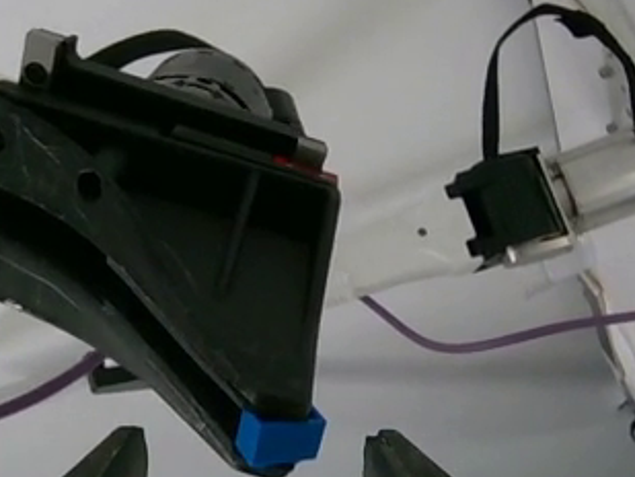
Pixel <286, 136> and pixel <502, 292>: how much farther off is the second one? 94.2 cm.
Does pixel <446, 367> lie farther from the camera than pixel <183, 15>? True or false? True
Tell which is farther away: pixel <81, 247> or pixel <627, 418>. Pixel <627, 418> is the more distant one.
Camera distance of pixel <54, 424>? 125.5 cm from the camera.
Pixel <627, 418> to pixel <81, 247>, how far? My estimate is 138.4 cm.
